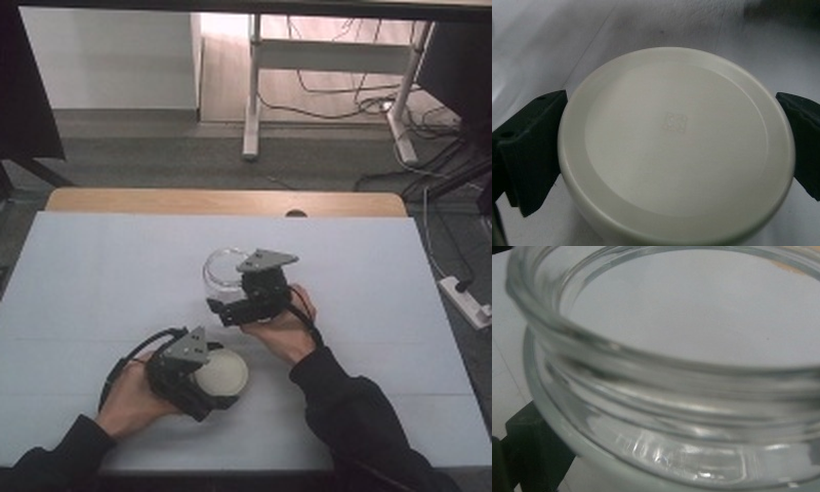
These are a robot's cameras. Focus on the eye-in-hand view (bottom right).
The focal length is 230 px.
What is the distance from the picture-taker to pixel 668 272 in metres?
0.289

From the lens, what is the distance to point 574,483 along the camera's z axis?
0.124 metres

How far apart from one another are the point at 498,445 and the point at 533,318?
205mm

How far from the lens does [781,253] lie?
29.7 cm

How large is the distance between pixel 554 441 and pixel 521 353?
0.176 meters

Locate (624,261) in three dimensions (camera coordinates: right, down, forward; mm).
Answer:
(-41, -139, 299)

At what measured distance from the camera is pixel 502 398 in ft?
0.601

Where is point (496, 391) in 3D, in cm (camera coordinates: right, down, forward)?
(-12.4, 1.7, 18.8)

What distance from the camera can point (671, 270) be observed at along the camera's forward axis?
29.2 cm

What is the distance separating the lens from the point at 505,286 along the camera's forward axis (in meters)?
0.285

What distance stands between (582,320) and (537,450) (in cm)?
20.3

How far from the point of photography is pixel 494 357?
0.212 m

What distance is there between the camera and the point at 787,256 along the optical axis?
295mm

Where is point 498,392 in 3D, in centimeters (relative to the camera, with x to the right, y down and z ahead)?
(-12.3, 1.8, 18.7)

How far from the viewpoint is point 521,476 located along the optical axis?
0.060m
